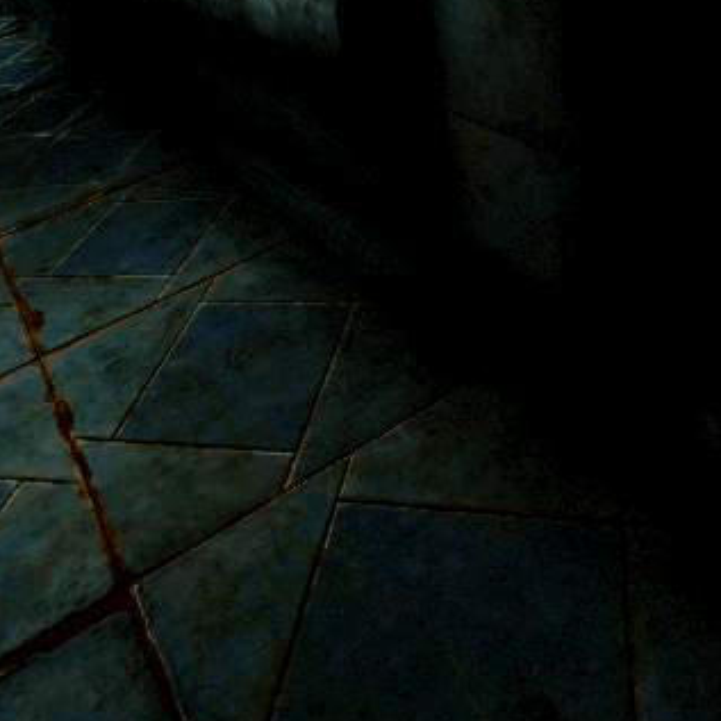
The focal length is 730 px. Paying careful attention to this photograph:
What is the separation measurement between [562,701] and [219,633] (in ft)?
1.98

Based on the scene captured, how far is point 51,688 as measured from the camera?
4.63ft

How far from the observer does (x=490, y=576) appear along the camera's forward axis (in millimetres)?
1333

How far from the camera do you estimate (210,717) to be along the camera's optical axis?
4.11 ft

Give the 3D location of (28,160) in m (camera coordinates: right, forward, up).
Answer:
(-1.56, 3.43, 0.96)

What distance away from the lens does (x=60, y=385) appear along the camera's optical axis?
2.07 meters

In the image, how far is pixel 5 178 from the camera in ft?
10.8

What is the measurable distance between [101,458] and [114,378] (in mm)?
302

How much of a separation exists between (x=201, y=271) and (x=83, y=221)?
78 cm

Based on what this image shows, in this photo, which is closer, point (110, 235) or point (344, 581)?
point (344, 581)

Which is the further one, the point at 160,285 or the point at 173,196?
the point at 173,196

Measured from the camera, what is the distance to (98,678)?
1.41 m

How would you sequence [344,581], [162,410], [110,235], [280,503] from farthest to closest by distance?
[110,235], [162,410], [280,503], [344,581]

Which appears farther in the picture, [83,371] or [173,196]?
[173,196]

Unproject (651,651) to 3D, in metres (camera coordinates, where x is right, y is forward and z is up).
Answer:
(0.46, 1.18, -0.46)

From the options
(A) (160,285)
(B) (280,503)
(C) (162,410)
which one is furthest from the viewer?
(A) (160,285)

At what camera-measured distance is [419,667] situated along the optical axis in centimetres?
124

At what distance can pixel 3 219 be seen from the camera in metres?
2.96

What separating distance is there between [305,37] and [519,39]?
569 millimetres

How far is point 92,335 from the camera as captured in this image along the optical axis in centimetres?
223

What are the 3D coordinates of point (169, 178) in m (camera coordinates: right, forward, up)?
(-0.79, 3.02, 0.77)

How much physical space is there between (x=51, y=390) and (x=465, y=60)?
1.43 meters

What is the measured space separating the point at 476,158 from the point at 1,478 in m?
1.37
